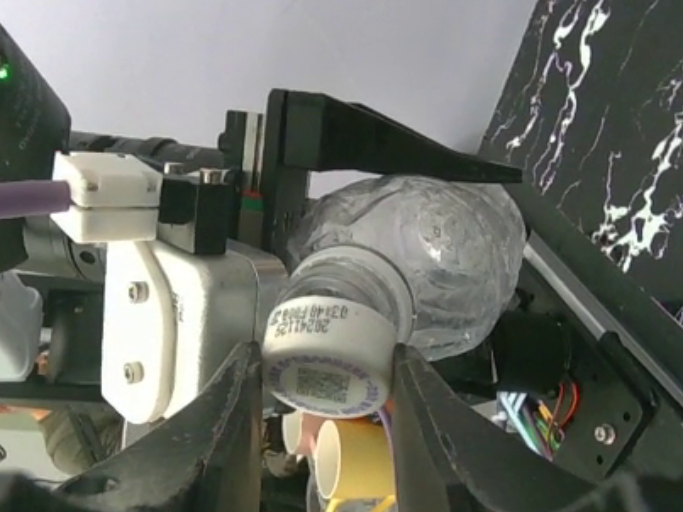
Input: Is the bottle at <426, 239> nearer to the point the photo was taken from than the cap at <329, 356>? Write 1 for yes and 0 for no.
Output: 0
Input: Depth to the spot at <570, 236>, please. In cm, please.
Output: approx. 53.5 cm
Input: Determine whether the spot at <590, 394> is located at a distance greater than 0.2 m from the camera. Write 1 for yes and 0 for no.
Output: 1
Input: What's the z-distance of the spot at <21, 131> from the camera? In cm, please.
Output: approx. 20.3 cm
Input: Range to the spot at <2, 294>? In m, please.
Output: approx. 0.398 m
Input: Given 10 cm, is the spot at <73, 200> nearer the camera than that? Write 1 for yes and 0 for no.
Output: 0
